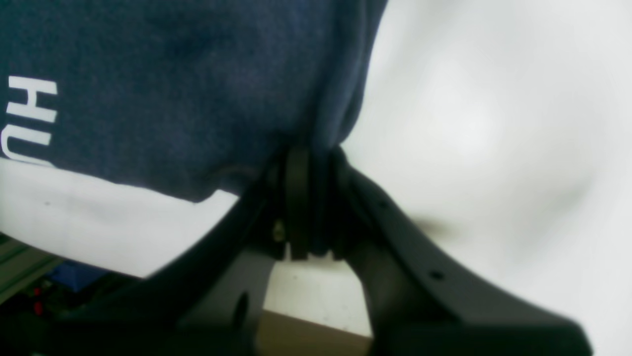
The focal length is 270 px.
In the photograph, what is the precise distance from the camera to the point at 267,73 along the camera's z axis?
11.5cm

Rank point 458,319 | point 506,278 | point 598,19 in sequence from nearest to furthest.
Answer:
point 458,319 < point 598,19 < point 506,278

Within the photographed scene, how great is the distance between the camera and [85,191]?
167 mm

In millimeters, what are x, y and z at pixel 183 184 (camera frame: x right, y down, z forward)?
(-68, 3, 138)

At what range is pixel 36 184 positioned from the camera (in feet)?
0.56

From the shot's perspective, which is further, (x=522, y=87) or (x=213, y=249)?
(x=522, y=87)

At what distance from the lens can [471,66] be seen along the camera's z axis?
0.12m

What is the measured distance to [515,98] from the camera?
118 millimetres

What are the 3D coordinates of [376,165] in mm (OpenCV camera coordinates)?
(30, -7, 137)

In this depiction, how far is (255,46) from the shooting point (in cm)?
11.7

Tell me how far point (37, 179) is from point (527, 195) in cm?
28.3

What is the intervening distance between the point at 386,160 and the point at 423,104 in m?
0.03

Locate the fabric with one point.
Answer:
[173, 89]

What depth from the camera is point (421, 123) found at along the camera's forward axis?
0.13 meters

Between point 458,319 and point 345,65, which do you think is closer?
point 458,319

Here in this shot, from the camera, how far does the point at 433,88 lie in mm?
122

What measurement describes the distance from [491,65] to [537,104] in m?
0.03

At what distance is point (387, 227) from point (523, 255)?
11.8 centimetres
